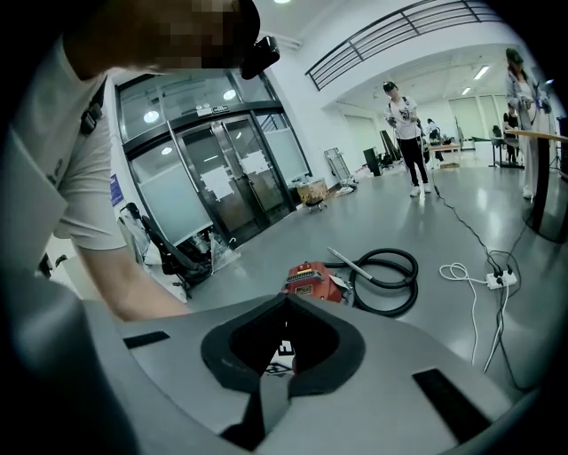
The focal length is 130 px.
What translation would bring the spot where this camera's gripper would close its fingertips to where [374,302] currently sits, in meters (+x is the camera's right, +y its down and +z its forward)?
(0.527, 0.395, 0.547)

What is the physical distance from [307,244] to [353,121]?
18.762ft

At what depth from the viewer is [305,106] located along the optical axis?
2.751m

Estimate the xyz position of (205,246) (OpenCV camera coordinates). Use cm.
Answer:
(-157.5, 38.3, 238.1)

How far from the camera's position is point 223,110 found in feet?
6.505

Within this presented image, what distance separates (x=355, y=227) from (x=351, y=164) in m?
3.373

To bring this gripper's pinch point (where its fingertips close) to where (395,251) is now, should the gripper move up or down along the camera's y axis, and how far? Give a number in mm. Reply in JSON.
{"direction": "down", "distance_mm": 127}

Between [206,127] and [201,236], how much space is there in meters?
2.067

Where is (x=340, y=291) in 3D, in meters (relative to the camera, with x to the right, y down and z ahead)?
(0.190, 0.226, 0.429)

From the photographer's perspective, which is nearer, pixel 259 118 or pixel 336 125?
pixel 259 118

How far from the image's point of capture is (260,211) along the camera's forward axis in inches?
107.10

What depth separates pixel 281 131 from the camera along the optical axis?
280.8 centimetres

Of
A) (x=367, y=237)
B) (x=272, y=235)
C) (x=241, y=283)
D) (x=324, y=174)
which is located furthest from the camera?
(x=324, y=174)

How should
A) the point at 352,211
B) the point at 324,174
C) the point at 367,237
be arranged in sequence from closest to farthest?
the point at 367,237, the point at 352,211, the point at 324,174

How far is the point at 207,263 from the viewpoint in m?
2.072

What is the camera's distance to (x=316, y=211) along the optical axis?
254.2 centimetres

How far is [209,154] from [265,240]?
6.168 ft

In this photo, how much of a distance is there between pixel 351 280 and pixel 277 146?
3.015m

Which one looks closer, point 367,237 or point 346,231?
point 367,237

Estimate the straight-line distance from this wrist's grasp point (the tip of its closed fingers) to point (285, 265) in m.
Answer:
1.306

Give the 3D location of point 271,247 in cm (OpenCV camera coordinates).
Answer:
(-21.6, 29.3, 189.5)

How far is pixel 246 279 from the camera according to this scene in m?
1.413

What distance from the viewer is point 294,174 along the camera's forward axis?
10.137ft

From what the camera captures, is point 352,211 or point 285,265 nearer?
point 285,265

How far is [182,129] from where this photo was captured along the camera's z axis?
1.725m

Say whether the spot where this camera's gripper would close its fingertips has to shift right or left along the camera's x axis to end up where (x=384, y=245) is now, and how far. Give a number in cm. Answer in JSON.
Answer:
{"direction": "right", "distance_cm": 85.1}

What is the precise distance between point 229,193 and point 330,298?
2.451m
